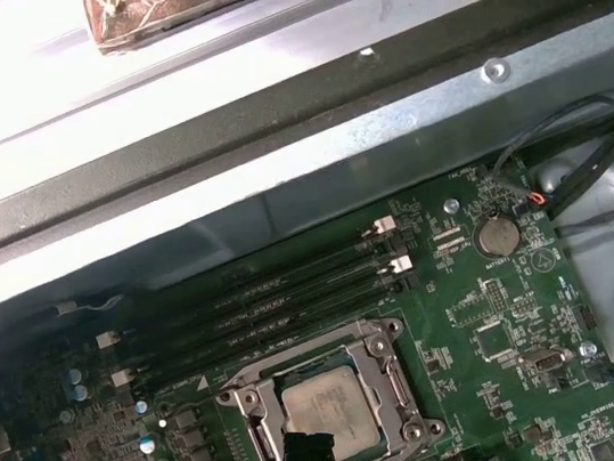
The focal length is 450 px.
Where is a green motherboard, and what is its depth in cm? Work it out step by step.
Pixel: (422, 330)
Edge pixels: (65, 337), (607, 359)
Size in the image = sqrt((607 - 65)**2 + (359 - 337)**2) = 542 px
Real size ~ 28.3 cm
Distance from the camera = focal length * real size / size in the image = 450 * 28.3 / 542 = 23.5 cm
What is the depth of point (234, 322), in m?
0.235
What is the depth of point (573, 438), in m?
0.228
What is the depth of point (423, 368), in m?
0.232
